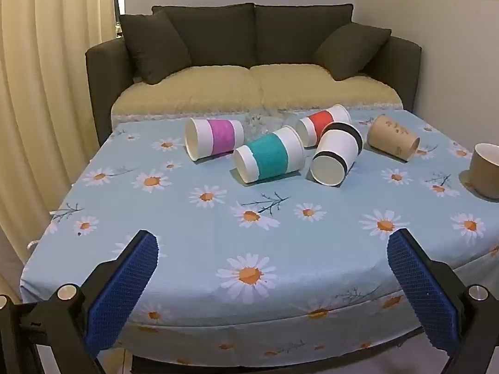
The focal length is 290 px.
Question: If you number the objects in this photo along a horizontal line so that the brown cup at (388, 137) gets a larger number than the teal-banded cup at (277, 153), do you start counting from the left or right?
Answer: left

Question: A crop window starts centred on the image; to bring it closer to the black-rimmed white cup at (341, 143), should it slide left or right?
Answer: right

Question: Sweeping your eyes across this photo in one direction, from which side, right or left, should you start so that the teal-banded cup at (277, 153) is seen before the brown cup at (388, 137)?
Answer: left

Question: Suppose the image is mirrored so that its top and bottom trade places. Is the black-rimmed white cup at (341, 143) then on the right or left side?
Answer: right

